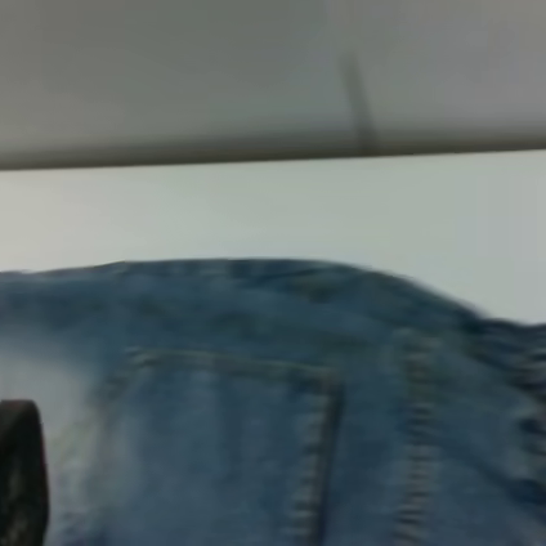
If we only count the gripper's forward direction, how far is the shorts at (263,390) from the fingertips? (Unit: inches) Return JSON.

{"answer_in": 8.4}

